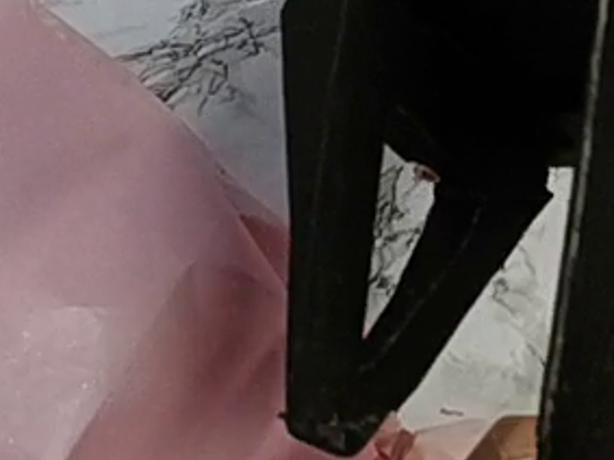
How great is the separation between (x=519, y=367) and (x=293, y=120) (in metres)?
0.162

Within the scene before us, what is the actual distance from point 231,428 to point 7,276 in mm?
65

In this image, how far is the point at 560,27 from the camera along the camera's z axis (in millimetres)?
112

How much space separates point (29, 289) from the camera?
5.95 inches

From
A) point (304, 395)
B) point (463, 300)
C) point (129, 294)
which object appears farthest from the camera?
point (129, 294)

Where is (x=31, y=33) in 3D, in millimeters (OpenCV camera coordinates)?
(-80, -55, 196)

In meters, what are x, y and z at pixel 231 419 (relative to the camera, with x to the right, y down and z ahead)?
(-0.019, 0.046, 0.175)

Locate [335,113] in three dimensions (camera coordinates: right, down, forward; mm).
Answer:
(4, -18, 115)

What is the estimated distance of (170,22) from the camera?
0.386m

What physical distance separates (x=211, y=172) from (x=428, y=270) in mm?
86

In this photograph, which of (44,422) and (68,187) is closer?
(44,422)

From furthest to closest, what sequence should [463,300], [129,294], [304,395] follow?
[129,294]
[463,300]
[304,395]

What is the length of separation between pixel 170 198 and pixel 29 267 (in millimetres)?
43

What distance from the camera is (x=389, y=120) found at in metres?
0.128

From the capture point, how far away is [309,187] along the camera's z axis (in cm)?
11.5

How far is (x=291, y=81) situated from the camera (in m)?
0.123

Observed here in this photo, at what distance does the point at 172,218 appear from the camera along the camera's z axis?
18.0cm

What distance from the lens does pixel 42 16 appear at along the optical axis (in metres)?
0.205

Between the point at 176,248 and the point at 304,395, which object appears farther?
the point at 176,248

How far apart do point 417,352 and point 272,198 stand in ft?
0.582

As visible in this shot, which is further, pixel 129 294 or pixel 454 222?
pixel 129 294

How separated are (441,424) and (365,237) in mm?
133

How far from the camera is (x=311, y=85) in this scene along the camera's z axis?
0.120m
